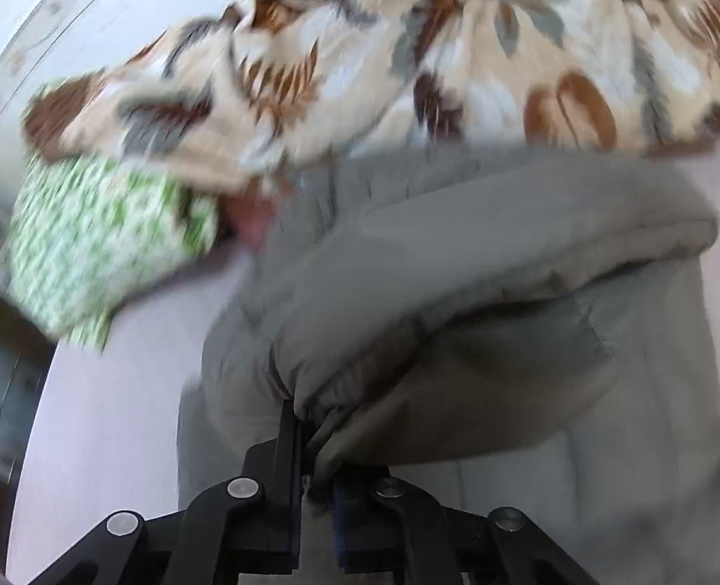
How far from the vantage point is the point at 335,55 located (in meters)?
0.394

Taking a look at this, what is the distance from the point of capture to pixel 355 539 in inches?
2.56

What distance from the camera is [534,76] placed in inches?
13.56

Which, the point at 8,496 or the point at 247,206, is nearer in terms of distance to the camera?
the point at 247,206

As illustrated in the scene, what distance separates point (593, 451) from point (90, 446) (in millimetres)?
608

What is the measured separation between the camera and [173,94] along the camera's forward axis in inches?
15.90

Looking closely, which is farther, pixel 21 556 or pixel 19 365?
pixel 19 365

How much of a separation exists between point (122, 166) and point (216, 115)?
133 millimetres

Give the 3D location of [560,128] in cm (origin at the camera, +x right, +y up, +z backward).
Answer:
(22.3, 17.8, -35.7)

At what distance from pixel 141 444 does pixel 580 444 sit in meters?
0.475

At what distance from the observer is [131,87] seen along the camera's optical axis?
0.395m

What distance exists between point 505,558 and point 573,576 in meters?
0.014

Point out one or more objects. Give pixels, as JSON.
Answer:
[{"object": "hood", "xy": [471, 317]}]

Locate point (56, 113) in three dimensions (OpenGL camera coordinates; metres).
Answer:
(-0.497, 0.316, -0.456)

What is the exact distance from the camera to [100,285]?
46.5 cm

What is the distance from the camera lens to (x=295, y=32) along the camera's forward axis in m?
0.400

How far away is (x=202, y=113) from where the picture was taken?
39.9 cm

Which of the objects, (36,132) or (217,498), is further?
(36,132)
